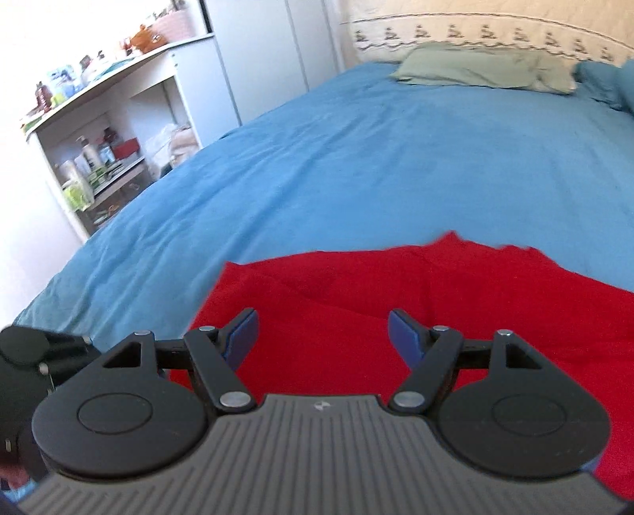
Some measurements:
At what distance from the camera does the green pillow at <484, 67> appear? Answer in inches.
The camera is 27.0 inches from the green pillow at <484, 67>.
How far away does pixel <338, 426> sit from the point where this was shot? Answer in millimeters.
Depth: 50 millimeters.
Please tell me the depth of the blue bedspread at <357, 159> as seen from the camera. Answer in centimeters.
That's 41.3 centimeters.
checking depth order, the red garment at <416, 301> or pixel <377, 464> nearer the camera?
The nearer one is pixel <377, 464>.
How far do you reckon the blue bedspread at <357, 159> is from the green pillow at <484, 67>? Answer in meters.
About 0.690 meters, straight-line.
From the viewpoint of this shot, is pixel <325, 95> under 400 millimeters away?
nope
